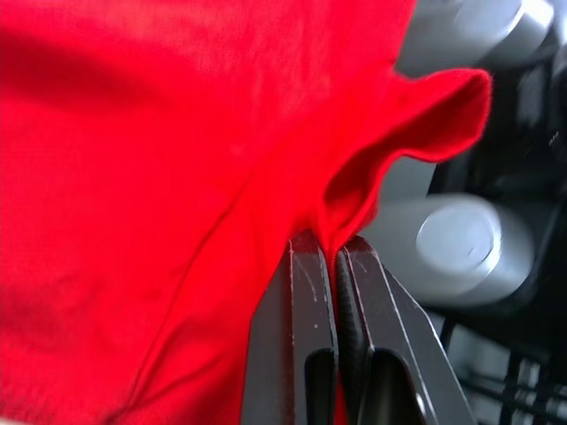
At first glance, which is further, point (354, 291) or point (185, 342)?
point (185, 342)

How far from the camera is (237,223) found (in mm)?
104

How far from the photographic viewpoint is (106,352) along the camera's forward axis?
97mm

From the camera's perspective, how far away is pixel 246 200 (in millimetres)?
105

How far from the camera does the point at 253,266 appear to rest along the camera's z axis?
0.321ft

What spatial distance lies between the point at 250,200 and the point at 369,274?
4.5cm

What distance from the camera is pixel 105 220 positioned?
0.105 meters

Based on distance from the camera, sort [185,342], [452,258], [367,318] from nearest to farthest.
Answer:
[367,318] → [185,342] → [452,258]

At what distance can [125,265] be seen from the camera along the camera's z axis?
0.334 ft

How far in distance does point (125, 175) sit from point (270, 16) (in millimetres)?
72

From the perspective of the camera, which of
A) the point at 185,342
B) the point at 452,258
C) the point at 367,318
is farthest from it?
the point at 452,258

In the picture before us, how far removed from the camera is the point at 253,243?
0.099 m

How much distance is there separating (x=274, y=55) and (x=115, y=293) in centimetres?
9.0

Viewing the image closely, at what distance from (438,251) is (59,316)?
0.809 ft

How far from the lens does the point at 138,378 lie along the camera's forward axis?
9.4cm

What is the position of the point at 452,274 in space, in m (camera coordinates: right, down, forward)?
(0.126, 0.047, 0.260)

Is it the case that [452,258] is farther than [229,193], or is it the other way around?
[452,258]

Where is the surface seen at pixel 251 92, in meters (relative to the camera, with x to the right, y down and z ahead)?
(-0.011, -0.039, 0.114)

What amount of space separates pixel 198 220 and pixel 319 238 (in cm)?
4.2

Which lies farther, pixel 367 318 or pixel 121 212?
pixel 121 212

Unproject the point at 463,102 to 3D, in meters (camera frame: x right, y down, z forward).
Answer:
(0.041, -0.025, 0.080)

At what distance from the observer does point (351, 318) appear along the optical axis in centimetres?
6.6
